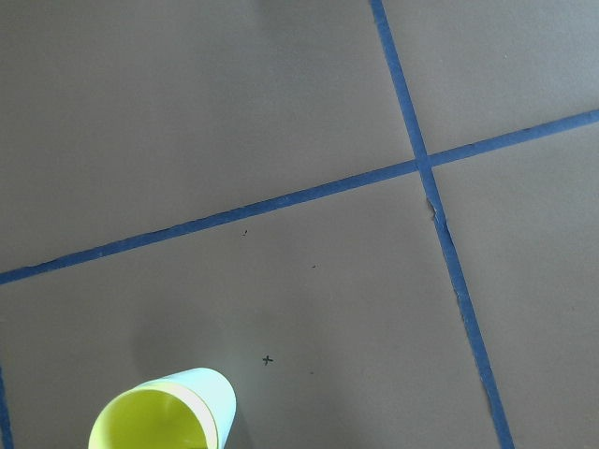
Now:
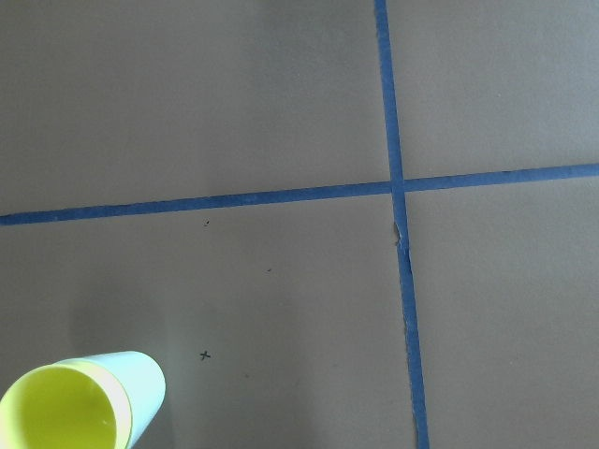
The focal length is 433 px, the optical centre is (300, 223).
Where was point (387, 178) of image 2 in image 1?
[412, 156]
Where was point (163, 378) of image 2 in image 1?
[231, 388]
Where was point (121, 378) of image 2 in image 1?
[198, 391]
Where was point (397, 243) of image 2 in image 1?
[433, 218]
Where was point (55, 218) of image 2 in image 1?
[100, 254]
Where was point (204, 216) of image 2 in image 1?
[241, 226]
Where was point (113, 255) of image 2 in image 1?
[162, 280]
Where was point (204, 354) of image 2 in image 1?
[266, 359]
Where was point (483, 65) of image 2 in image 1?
[484, 30]
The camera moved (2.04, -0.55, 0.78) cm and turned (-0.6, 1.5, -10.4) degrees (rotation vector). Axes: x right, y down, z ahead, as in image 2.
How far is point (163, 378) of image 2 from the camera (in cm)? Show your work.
In image 1: (231, 388)
Lens distortion: small
Without the rotation = (231, 388) rotated by (0.6, -1.5, 10.4) degrees = (191, 368)
Parallax in x = 191 − 163 = 28 px
Pixels from centre = 191 − 300 = -109 px
Depth = (focal length × move right − pixels from centre × move ahead) ÷ parallax = (433 × 2.04 − (-109) × 0.78) ÷ 28 = (883.32 − (-85.02)) ÷ 28 = 968.34 ÷ 28 = 34.6 cm
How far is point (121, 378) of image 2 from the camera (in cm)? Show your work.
In image 1: (198, 391)
Lens distortion: small
Without the rotation = (198, 391) rotated by (0.6, -1.5, 10.4) degrees = (158, 365)
Parallax in x = 158 − 121 = 37 px
Pixels from centre = 158 − 300 = -142 px
Depth = (focal length × move right − pixels from centre × move ahead) ÷ parallax = (433 × 2.04 − (-142) × 0.78) ÷ 37 = (883.32 − (-110.76)) ÷ 37 = 994.08 ÷ 37 = 26.9 cm
